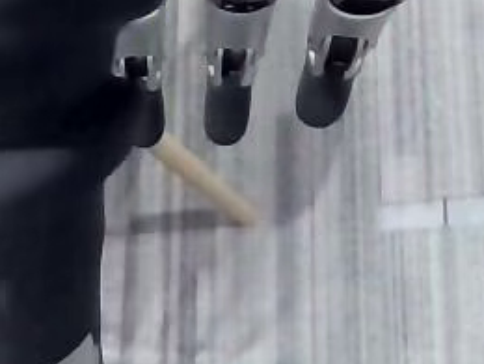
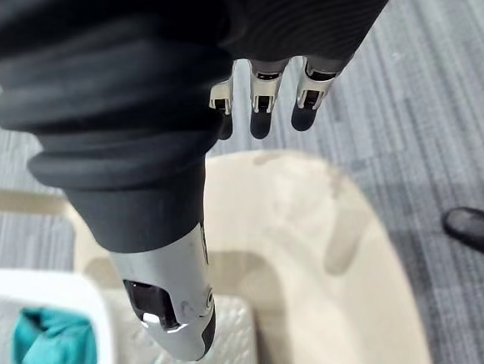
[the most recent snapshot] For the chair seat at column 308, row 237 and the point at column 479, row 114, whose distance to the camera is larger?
Probably the point at column 479, row 114.
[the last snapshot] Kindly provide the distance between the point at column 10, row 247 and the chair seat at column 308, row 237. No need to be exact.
53 inches or so.
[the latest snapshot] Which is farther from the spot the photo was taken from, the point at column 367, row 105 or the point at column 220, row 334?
The point at column 367, row 105 is more distant.
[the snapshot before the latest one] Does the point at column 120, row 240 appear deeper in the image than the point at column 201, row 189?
yes
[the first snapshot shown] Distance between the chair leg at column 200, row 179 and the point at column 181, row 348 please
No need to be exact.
Just about 9 inches.
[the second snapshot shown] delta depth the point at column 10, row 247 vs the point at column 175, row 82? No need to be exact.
Just about 39 inches.
